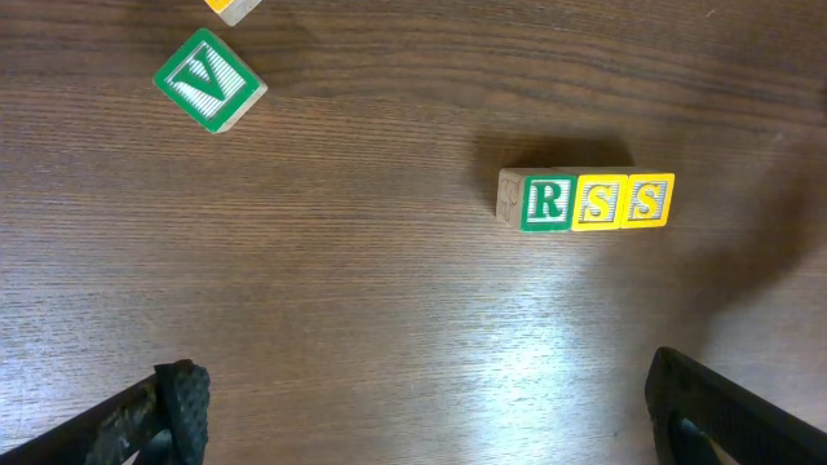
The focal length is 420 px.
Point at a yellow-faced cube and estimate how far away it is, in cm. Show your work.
Pixel: (650, 186)
Endpoints: (644, 226), (651, 173)
Apparent size = √((651 − 644)² + (226 − 173)²) = 53 px
Physical size ≈ 3.0 cm
Distance = focal length × physical size ÷ apparent size = 420 × 3.0 ÷ 53 = 23.8 cm
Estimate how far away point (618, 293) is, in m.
0.284
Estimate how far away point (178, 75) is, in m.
0.166
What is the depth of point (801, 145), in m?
0.284
